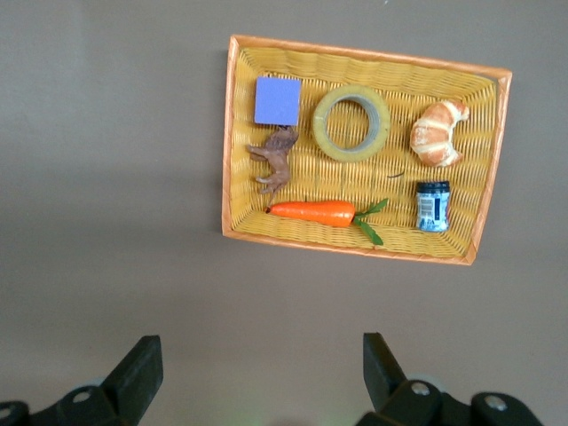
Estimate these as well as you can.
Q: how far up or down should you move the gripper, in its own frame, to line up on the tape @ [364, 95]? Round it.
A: Shift 19 cm up.
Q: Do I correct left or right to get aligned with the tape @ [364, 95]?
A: Right for the tape @ [364, 95].
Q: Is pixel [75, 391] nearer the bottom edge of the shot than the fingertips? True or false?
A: True.
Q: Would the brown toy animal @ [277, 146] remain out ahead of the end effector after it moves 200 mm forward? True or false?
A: True.
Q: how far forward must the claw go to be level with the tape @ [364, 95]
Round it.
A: That'd be 34 cm.
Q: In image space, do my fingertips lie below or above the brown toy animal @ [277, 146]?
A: The fingertips appear below the brown toy animal @ [277, 146] in the image.
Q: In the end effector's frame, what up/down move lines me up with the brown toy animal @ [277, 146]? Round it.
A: Shift 12 cm up.
